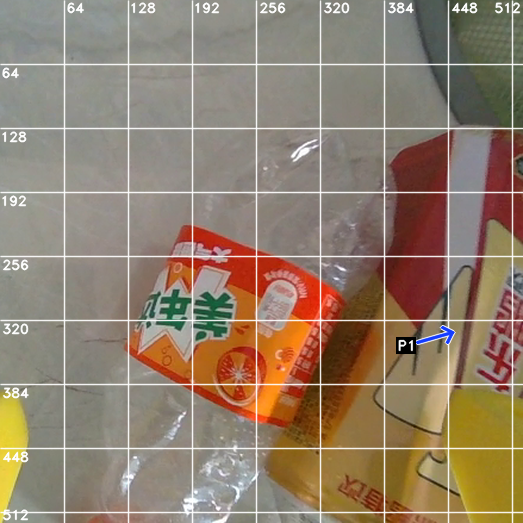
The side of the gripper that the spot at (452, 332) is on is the right.
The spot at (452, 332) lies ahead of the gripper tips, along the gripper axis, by 0.041 metres.
